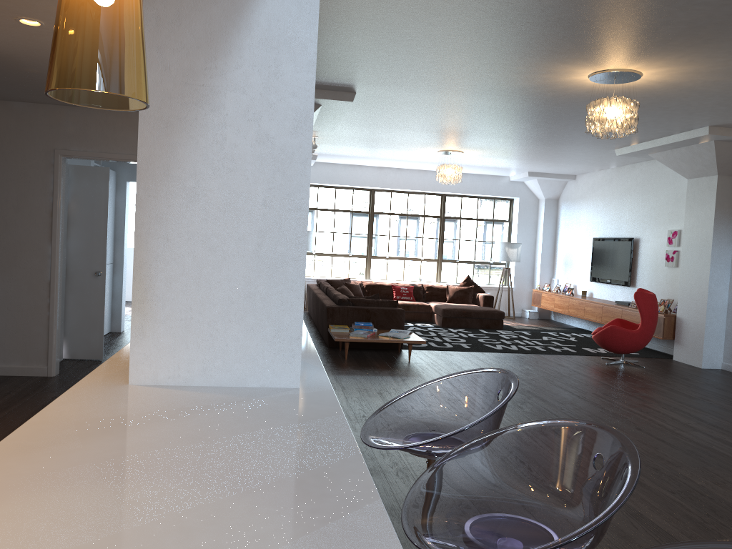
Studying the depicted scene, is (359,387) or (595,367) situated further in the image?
(595,367)

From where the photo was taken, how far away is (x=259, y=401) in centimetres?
210

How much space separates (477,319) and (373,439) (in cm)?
939

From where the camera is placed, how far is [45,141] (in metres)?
5.78

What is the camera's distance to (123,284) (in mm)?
8645

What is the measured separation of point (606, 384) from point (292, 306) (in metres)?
5.59

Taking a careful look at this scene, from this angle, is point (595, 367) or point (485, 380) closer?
point (485, 380)

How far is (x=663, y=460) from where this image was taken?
4.44 meters

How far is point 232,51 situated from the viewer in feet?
7.28

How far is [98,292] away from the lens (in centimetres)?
668

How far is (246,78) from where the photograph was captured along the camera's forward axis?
7.32 ft

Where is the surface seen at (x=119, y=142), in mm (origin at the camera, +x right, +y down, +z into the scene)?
(-2286, -1224, 5884)

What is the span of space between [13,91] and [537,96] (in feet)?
15.9

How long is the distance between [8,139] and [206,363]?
4636 mm

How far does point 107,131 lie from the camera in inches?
231

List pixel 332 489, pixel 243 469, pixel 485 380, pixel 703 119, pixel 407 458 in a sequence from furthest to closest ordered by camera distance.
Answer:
pixel 703 119 > pixel 407 458 > pixel 485 380 > pixel 243 469 > pixel 332 489

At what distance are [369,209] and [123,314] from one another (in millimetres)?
6165

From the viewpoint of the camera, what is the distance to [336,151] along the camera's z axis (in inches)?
444

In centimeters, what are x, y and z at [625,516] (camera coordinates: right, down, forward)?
(141, 132, 345)

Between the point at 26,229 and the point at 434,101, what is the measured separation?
4.30 metres

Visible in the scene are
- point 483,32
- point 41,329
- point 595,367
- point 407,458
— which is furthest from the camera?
point 595,367

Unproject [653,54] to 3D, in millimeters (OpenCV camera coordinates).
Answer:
(2234, -1711, 4934)

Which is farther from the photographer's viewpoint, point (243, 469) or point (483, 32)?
point (483, 32)
